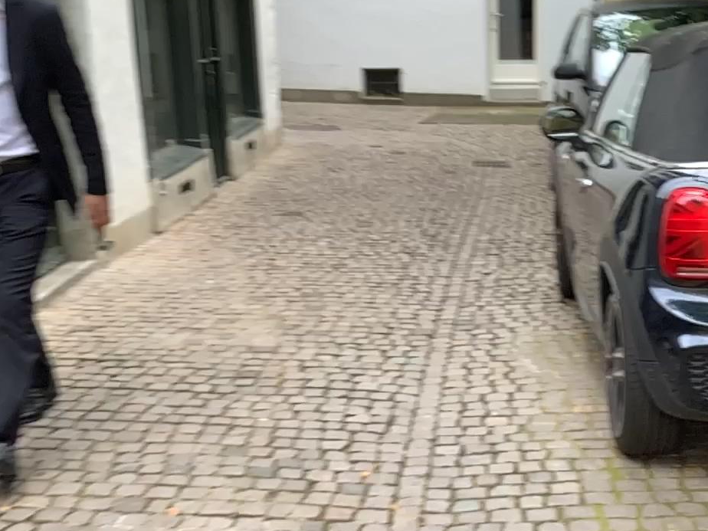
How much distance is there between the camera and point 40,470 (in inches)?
155

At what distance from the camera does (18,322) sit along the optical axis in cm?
422

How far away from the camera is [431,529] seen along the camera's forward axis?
343cm

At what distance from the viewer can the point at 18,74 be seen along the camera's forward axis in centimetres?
407

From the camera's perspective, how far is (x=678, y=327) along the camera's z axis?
11.6 ft

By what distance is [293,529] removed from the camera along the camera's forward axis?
3479mm
